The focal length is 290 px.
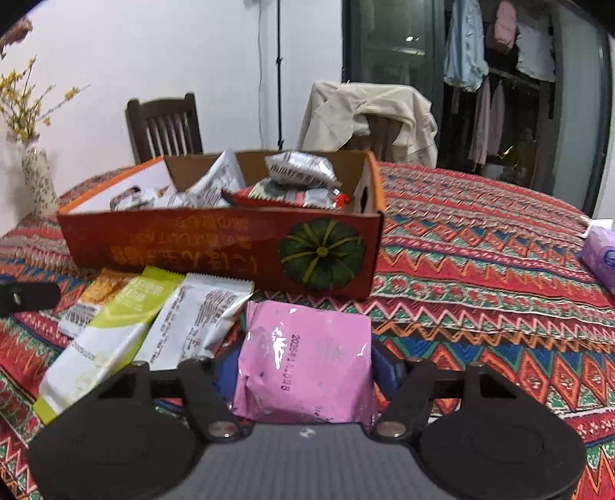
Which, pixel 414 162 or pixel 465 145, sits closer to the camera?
pixel 414 162

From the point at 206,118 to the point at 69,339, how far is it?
1.333 metres

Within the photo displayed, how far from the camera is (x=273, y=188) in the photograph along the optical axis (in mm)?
213

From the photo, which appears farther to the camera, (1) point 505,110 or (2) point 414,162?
(1) point 505,110

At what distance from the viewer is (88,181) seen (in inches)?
24.53

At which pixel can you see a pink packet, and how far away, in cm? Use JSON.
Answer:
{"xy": [308, 362], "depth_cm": 12.2}

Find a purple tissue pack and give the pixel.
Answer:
(604, 257)

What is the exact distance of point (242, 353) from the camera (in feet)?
0.405

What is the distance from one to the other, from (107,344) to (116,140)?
0.909m

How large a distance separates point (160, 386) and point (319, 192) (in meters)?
0.177

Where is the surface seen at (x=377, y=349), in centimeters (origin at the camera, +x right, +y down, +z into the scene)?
(3.2, 3.2, 12.5)

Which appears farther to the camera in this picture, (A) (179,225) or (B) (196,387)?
(A) (179,225)

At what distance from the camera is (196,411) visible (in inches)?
2.41

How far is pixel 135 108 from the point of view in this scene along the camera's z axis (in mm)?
709

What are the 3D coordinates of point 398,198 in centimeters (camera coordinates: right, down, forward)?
(13.8, -12.1, 40.9)

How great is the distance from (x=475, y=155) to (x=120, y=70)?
3.155 meters

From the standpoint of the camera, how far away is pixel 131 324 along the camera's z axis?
16.2cm

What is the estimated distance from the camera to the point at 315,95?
1.006m

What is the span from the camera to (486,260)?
0.263 meters
